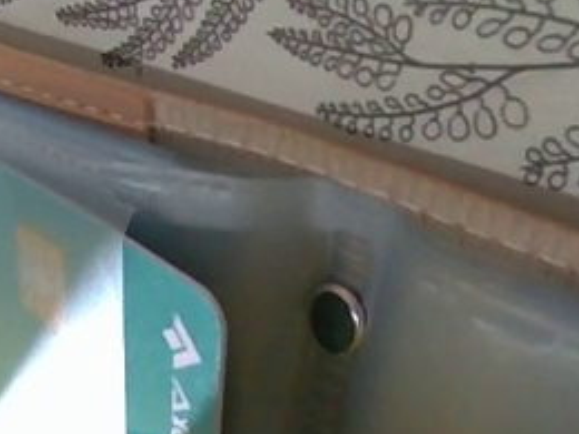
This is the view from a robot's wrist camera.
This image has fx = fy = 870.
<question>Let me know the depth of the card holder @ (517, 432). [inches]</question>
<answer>Roughly 2.9 inches.</answer>
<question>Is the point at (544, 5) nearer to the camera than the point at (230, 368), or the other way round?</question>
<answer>the point at (544, 5)</answer>
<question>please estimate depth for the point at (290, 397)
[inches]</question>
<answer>About 3.5 inches from the camera.</answer>
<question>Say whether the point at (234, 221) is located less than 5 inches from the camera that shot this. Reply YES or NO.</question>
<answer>YES</answer>
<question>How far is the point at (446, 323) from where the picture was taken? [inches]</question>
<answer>Looks like 2.9 inches.</answer>
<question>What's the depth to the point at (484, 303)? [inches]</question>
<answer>About 2.8 inches from the camera.</answer>
